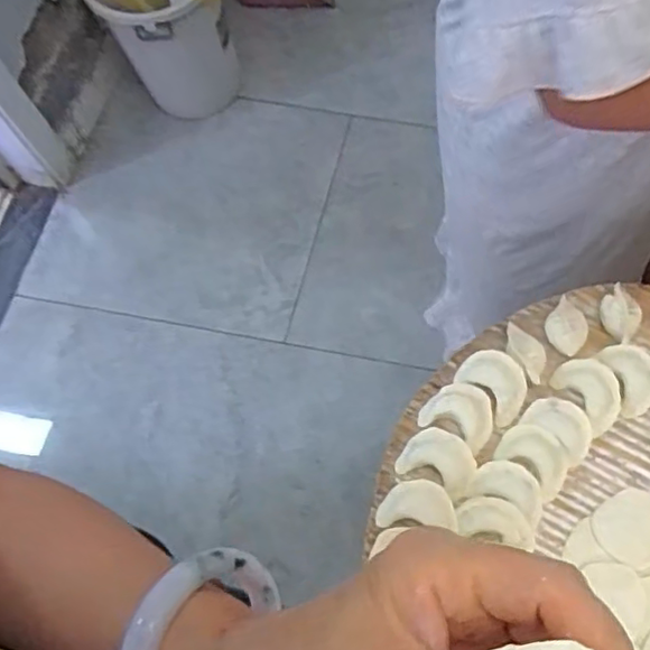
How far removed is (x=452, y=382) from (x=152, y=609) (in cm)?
36.4

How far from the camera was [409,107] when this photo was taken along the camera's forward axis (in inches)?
63.29

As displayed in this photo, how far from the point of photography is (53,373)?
1.459 meters

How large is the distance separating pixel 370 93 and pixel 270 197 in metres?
0.369

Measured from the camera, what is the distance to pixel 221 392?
1.375 metres

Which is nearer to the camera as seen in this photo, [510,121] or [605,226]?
[510,121]

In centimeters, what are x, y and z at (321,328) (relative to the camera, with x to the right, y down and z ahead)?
(0.0, 1.3, 141.0)

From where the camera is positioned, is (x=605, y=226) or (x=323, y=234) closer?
(x=605, y=226)

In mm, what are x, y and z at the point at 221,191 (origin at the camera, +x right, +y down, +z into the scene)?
(-208, -278, 1574)

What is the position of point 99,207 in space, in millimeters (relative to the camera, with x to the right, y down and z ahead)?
(-473, -241, 1629)

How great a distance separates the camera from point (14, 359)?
4.901ft

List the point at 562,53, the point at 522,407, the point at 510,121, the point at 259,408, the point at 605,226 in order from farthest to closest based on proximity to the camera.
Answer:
the point at 259,408, the point at 605,226, the point at 510,121, the point at 522,407, the point at 562,53

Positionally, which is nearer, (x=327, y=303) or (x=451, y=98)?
(x=451, y=98)

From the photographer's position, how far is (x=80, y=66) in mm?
1631

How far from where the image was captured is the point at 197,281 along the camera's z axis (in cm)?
149.9

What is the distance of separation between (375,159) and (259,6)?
1.705 feet

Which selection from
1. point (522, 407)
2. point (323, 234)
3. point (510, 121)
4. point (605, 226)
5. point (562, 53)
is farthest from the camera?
point (323, 234)

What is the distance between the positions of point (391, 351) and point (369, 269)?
19.2cm

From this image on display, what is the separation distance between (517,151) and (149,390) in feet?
3.242

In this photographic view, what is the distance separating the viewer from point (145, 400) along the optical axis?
1.407 m

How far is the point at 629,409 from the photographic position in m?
0.505

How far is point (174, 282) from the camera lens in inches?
59.24

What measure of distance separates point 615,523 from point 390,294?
98.1 centimetres
